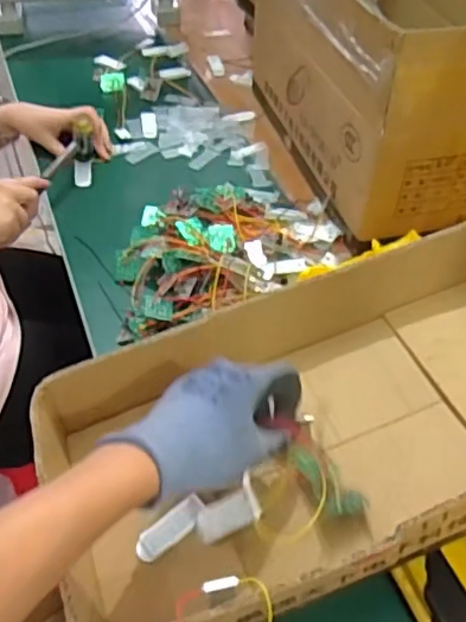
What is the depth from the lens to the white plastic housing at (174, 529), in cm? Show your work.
Edges: (137, 556), (204, 502)
Real span parallel to the image plane ≈ 6.3 cm
Span in the image = √((204 − 137)² + (556 − 502)²) = 86 px
Focal length ≈ 670 px
Depth = focal length × real span ÷ span in the image = 670 × 6.3 ÷ 86 = 49.1 cm
